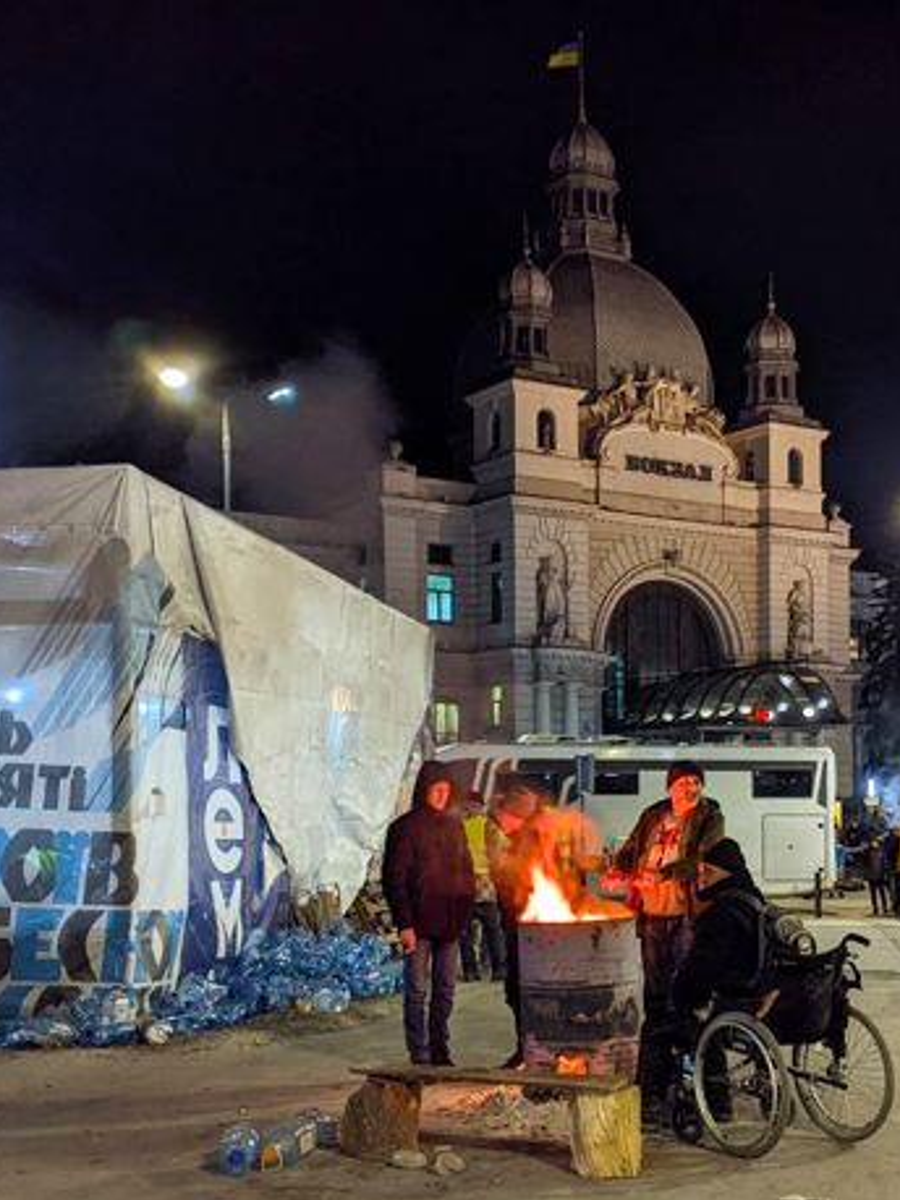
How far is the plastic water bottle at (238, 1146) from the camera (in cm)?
712.9
